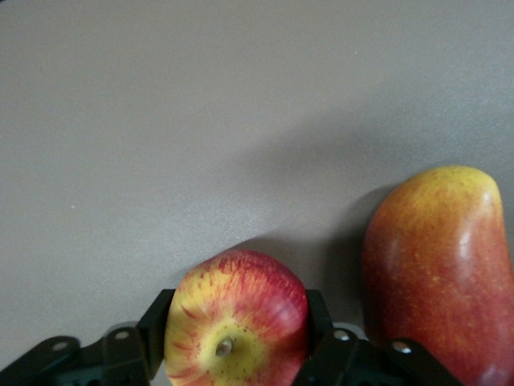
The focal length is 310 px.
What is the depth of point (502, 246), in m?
0.129
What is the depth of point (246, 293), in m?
0.126
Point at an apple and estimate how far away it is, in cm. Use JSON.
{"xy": [238, 326], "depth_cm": 12.4}
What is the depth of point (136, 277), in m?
0.196
